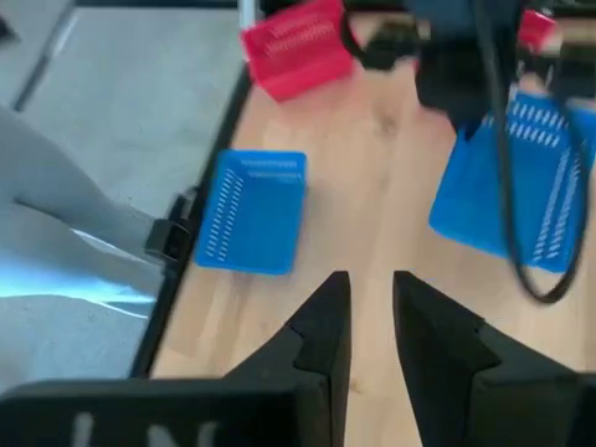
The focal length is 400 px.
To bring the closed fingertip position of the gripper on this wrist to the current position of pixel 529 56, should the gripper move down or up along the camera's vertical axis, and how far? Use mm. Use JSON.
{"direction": "up", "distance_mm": 136}

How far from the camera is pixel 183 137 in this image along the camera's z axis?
184.3 cm

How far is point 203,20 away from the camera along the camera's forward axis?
2.09m

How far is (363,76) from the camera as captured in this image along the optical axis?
0.59 metres

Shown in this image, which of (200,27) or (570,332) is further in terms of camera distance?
(200,27)

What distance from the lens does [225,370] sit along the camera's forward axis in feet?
1.60

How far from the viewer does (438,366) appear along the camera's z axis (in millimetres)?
73

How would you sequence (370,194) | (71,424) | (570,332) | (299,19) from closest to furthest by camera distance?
(71,424), (570,332), (370,194), (299,19)

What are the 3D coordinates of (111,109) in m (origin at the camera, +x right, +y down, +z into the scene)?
(-0.901, -0.553, 2.044)

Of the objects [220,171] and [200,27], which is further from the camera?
[200,27]

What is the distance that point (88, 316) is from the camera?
1617 mm

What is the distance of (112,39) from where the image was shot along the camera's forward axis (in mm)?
2236

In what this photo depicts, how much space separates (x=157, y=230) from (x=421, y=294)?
0.48 m

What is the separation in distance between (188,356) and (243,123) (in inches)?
13.37

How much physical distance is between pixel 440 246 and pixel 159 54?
2036 mm

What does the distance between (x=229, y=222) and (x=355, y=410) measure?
275 millimetres

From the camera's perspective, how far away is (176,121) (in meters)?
1.89

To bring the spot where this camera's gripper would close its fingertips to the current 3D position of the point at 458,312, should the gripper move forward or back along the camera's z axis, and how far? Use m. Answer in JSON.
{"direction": "back", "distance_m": 0.030}

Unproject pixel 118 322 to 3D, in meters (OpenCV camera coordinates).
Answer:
(-0.667, 0.370, 1.577)

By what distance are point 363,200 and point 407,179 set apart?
64 millimetres

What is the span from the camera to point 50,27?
2425 millimetres

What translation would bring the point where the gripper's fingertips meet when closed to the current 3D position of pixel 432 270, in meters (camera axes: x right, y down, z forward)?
(0.137, 0.036, 0.353)

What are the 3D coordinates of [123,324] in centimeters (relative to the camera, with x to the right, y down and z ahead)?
(-64.5, 37.8, 156.6)

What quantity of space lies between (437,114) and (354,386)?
36.5 centimetres

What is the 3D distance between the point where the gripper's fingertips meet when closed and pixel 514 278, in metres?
0.40

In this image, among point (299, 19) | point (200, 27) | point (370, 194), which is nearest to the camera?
point (370, 194)
